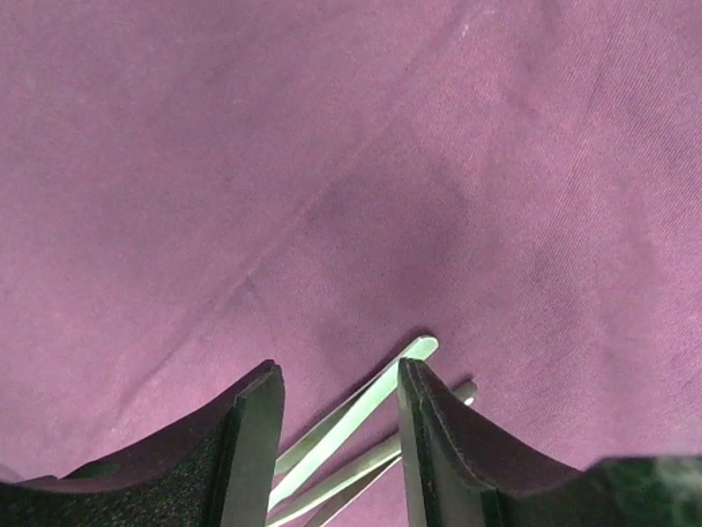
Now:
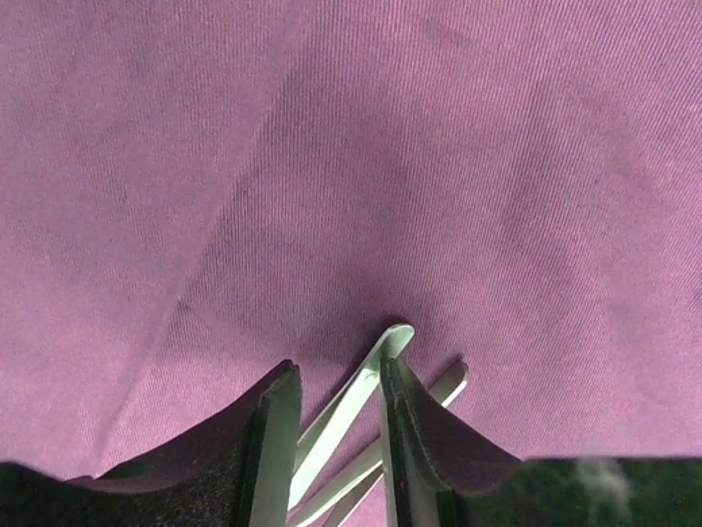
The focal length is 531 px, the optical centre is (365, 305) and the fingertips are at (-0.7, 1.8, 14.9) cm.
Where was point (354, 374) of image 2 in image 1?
[377, 374]
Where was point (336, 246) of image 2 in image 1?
[393, 255]
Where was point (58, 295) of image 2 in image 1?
[139, 251]
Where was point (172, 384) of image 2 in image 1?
[211, 355]
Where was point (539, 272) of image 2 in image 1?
[552, 312]
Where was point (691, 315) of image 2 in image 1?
[667, 376]
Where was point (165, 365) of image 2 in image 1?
[212, 334]
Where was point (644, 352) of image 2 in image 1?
[623, 400]
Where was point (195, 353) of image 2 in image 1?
[242, 329]
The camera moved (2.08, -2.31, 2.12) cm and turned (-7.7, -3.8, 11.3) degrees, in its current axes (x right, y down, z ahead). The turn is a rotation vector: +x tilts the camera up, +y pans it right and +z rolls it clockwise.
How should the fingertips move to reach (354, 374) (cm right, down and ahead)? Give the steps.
Match in image 1: (377, 374)
Lens distortion: small
With the camera's turn undone = (377, 374) rotated by (7.7, 3.8, -11.3) degrees = (418, 296)
Disparity in y = 296 - 374 = -78 px
Pixels from centre = 296 - 305 = -9 px
Depth = (focal length * move down - pixels from centre * move ahead) / disparity = (531 * (-2.31) - (-9) * 2.12) / (-78) = (-1226.61 - (-19.08)) / (-78) = -1207.53 / (-78) = 15.5 cm
Right of the camera = (x - centre x) * depth / focal length = (354 - 365) * 15.5 / 531 = -0.3 cm
Down from the camera = (y - centre y) * depth / focal length = (374 - 305) * 15.5 / 531 = 2.0 cm
From the fingertips = (right, down, depth) - fingertips = (-0.3, 2.0, 15.5) - (-0.7, 1.8, 14.9) = (0.4, 0.2, 0.6) cm
Between the fingers? yes
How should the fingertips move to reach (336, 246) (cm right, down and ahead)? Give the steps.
Match in image 1: (393, 255)
Lens distortion: small
With the camera's turn undone = (393, 255) rotated by (7.7, 3.8, -11.3) degrees = (412, 173)
Disparity in x = 412 - 336 = 76 px
Pixels from centre = 412 - 365 = 47 px
Depth = (focal length * move right - pixels from centre * move ahead) / disparity = (531 * 2.08 - 47 * 2.12) / 76 = (1104.48 - 99.64) / 76 = 1004.84 / 76 = 13.2 cm
Right of the camera = (x - centre x) * depth / focal length = (336 - 365) * 13.2 / 531 = -0.7 cm
Down from the camera = (y - centre y) * depth / focal length = (246 - 305) * 13.2 / 531 = -1.5 cm
From the fingertips = (right, down, depth) - fingertips = (-0.7, -1.5, 13.2) - (-0.7, 1.8, 14.9) = (0.0, -3.3, -1.7) cm
Between the fingers? no
